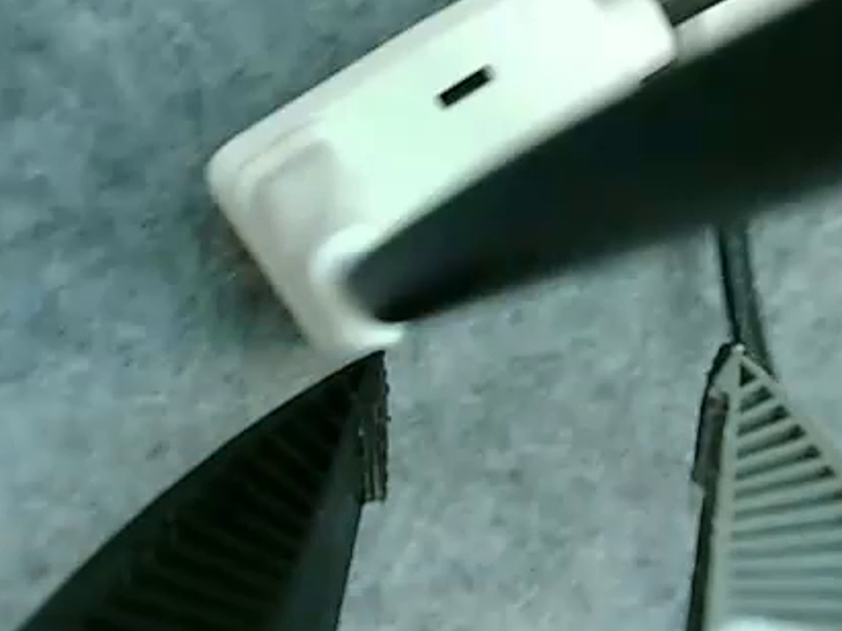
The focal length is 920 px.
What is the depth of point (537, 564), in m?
0.141
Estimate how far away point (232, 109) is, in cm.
12.3
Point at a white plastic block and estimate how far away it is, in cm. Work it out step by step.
Position in the image: (533, 52)
Endpoints: (266, 272), (658, 10)
Span in pixels = √((658 - 266)² + (272 - 10)²) = 471 px
Actual span ≈ 5.7 cm
Distance = focal length × actual span / span in pixels = 920 × 5.7 / 471 = 11.1 cm
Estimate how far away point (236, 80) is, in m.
0.123
